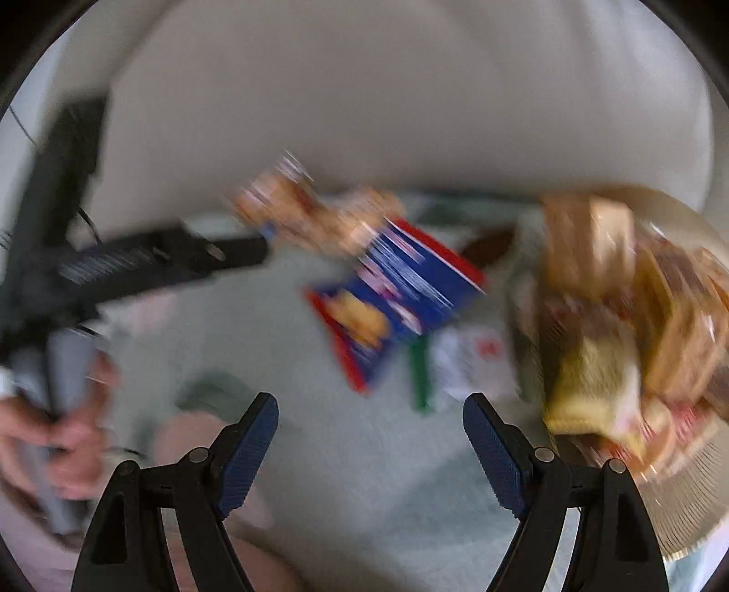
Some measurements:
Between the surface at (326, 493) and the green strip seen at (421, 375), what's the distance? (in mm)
103 mm
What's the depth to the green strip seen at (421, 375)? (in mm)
178 mm
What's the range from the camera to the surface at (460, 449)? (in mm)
151 mm
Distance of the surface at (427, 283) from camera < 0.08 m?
No
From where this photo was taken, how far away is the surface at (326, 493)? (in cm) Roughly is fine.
16 cm
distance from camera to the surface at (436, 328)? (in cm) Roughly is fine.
19 cm
